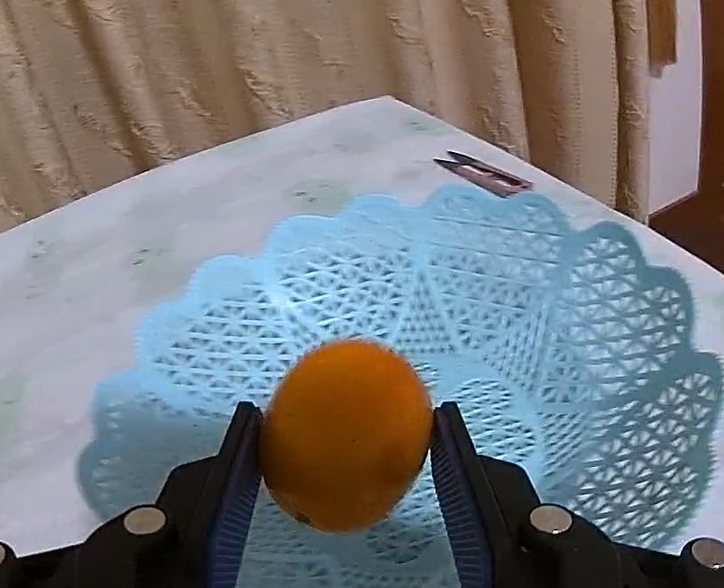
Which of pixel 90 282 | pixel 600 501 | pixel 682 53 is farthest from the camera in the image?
pixel 682 53

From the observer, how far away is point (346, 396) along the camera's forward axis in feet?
0.351

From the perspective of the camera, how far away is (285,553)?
0.173m

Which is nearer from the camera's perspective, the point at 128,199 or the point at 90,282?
the point at 90,282

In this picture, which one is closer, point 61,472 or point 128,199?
point 61,472

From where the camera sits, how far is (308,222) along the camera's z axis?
256 mm

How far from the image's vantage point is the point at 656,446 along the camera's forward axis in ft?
0.481

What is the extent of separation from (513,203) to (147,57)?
63.4cm

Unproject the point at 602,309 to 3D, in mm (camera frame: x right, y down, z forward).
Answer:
(94, 6, 199)

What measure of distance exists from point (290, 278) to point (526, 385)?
11.8cm

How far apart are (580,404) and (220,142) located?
0.697 metres

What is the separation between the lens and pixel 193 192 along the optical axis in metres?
0.461

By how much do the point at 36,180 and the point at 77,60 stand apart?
180mm

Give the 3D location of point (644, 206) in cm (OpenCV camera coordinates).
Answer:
(56.2, -17.0, 96.7)

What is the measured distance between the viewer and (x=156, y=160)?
643mm

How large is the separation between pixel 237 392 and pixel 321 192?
8.43 inches

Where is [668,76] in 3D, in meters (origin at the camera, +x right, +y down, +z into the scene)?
(0.730, -0.507, 1.065)

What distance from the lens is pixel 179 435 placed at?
0.199 meters

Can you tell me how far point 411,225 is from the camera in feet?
0.839

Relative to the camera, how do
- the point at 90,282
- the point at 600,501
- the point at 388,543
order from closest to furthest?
the point at 600,501
the point at 388,543
the point at 90,282

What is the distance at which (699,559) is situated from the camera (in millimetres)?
63

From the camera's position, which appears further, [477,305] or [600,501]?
[477,305]

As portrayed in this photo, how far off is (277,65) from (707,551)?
2.268 feet
